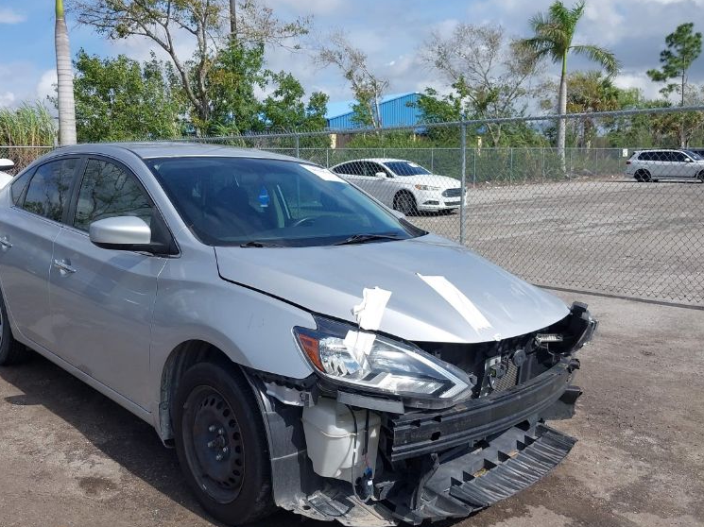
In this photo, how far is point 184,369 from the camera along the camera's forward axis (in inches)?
130

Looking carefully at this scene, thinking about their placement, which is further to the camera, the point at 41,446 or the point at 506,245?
the point at 506,245

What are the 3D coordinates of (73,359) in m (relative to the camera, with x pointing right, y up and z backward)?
(-1.68, -0.58, -4.14)

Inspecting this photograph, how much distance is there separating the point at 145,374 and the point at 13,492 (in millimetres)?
897

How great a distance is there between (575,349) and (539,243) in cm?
909

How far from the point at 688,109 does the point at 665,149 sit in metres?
3.02

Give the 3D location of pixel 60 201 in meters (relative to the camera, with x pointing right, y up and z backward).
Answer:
(-1.90, 0.40, -4.48)

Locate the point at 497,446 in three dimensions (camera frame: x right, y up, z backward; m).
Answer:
(0.67, -0.85, -3.23)

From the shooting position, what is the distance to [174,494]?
11.3ft

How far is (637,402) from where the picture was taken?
479cm

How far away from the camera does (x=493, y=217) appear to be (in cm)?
1361

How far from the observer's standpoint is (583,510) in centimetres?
343

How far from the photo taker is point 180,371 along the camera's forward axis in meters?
3.33

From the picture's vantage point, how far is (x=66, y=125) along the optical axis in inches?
591

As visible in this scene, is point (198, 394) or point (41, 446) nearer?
point (198, 394)

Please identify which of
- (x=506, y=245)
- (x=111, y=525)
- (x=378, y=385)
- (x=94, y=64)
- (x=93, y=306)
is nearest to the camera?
(x=378, y=385)

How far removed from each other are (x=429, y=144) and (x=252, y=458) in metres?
22.5

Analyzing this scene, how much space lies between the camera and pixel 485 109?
38.0m

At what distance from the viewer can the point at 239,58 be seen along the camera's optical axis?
75.9ft

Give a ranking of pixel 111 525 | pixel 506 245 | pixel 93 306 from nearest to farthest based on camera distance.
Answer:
pixel 111 525 < pixel 93 306 < pixel 506 245

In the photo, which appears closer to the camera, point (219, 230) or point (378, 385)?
point (378, 385)

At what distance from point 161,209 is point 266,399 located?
1.28m

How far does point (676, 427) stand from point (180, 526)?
3.10 metres
